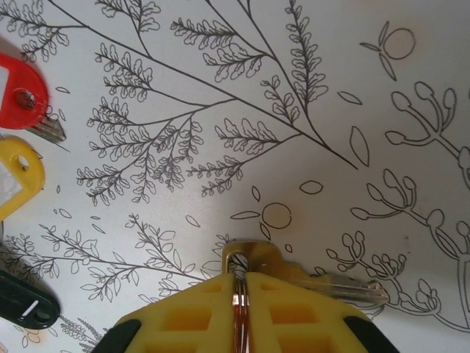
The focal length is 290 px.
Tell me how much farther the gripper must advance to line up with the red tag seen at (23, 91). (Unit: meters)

0.026m.

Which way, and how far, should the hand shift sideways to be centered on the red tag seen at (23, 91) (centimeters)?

7.0cm left.

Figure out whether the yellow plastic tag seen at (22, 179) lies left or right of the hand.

Left.

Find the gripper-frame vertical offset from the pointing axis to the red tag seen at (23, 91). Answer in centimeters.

5.8cm up.

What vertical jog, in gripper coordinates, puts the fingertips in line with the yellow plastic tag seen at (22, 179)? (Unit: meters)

0.027m up.

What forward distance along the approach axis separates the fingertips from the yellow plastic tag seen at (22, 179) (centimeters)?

2.4cm.

